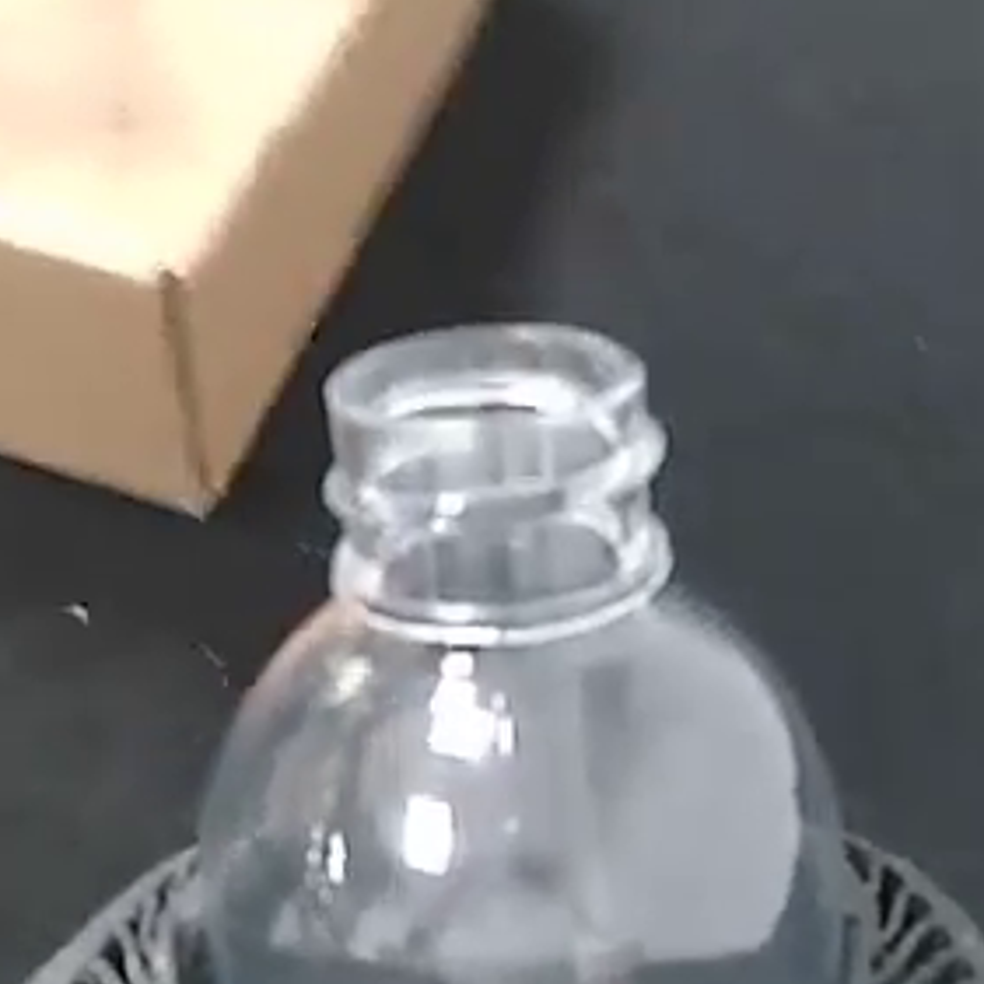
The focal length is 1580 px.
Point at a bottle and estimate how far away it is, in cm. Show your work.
Location: (527, 873)
Opposite edges: (204, 898), (845, 898)
Size in pixels = 845 - 204 = 641 px
Physical size ~ 5.4 cm
Distance from the camera = focal length * physical size / size in pixels = 1580 * 5.4 / 641 = 13.3 cm
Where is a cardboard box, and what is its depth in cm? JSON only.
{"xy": [96, 306], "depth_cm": 20.3}
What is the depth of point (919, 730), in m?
0.229
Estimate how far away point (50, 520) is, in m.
0.239
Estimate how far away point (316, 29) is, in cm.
30.3
